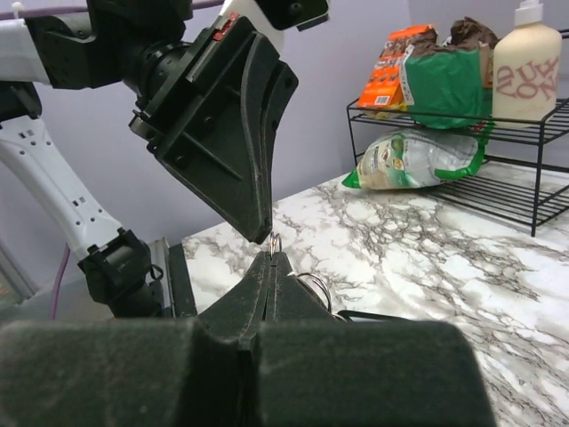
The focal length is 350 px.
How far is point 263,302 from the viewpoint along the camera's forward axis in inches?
3.63

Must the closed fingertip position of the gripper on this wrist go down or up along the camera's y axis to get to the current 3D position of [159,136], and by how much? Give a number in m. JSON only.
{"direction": "up", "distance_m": 0.068}

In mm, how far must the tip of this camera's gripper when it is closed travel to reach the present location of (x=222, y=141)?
96

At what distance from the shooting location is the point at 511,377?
1.080ft

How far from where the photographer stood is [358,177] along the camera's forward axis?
72.6 centimetres

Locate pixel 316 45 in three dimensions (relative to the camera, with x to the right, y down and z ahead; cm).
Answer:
(6.8, -38.5, 78.9)

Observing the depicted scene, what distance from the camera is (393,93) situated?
670 millimetres

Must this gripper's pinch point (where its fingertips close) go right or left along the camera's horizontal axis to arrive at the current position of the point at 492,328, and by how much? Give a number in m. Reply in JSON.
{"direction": "right", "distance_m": 0.234}

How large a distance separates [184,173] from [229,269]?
437 mm

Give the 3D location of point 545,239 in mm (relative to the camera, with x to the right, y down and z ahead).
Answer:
(365, 34, 487)

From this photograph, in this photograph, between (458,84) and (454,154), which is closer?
(458,84)

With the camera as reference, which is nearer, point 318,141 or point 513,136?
point 513,136

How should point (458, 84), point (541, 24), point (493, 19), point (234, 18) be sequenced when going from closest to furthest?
point (234, 18) < point (541, 24) < point (458, 84) < point (493, 19)

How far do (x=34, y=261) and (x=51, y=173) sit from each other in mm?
386

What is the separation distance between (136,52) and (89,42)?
3.8cm

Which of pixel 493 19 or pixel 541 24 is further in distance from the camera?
pixel 493 19

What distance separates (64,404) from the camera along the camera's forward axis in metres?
0.03

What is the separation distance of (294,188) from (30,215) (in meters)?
0.58

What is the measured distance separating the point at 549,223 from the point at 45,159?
0.71 metres

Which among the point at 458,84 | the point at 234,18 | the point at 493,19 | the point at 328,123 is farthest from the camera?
the point at 328,123

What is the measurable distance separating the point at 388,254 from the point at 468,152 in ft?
0.76

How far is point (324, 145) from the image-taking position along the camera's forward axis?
34.71 inches

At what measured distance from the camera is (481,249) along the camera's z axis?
1.649 ft

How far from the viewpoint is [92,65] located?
0.879ft

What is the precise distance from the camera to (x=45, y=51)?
0.936 feet

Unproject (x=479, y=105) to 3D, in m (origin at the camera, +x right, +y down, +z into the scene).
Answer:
(0.298, -0.170, 0.535)

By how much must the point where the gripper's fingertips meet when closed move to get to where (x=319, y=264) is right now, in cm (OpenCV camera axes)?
(6.0, 6.1, 42.4)
